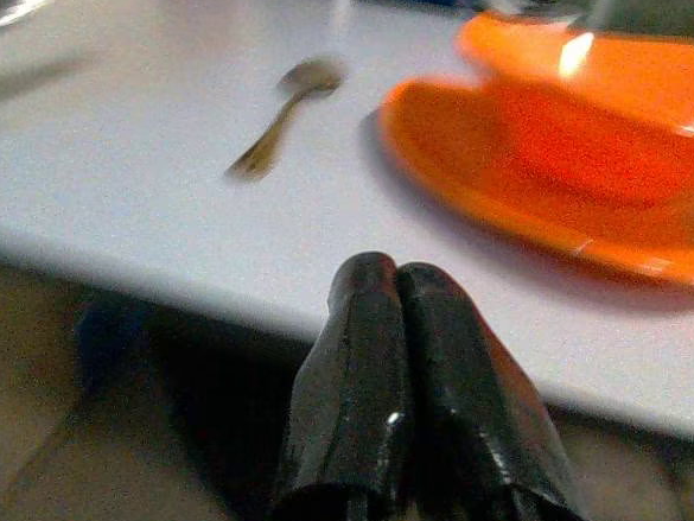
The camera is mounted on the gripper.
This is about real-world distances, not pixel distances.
From the spot at <578, 405> to the spot at <574, 329> it is 3 cm.
In the comparison between the spot at <12, 158> and the spot at <578, 405>, the closer to the camera is the spot at <578, 405>.
For the spot at <237, 329> versus the spot at <452, 380>, closer to the camera is the spot at <452, 380>.
Relative to the camera, the spot at <450, 379> sits at a depth of 6 cm.
Of the two, the spot at <131, 143> and the spot at <574, 329>, the farther is the spot at <131, 143>.
Between the spot at <12, 158> and the spot at <131, 143>, the distance is 5 cm.
The spot at <452, 380> and the spot at <237, 329> are 11 cm apart.
